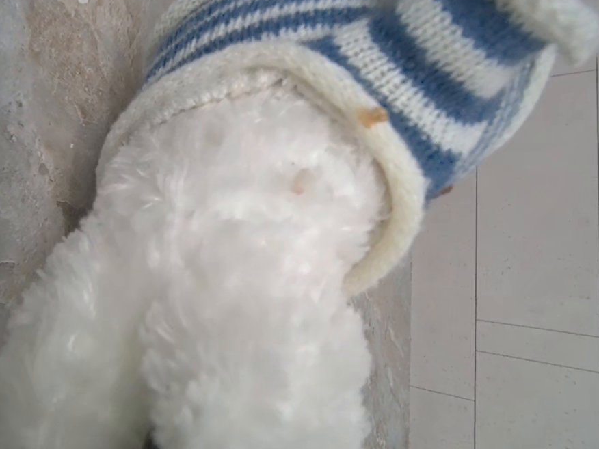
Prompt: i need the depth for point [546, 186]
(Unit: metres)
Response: 0.679

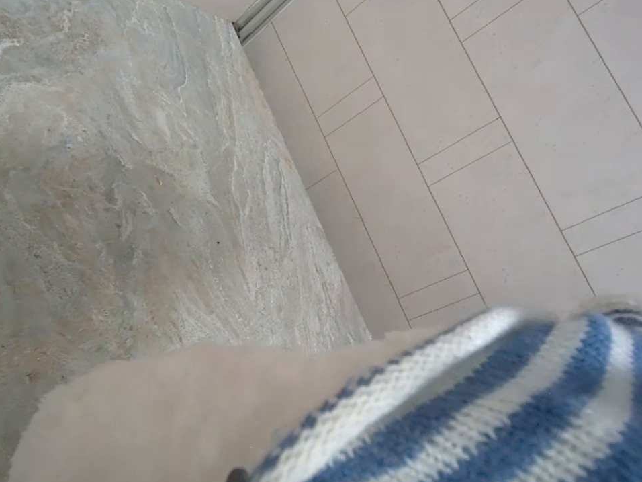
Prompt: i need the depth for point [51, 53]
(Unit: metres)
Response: 0.416

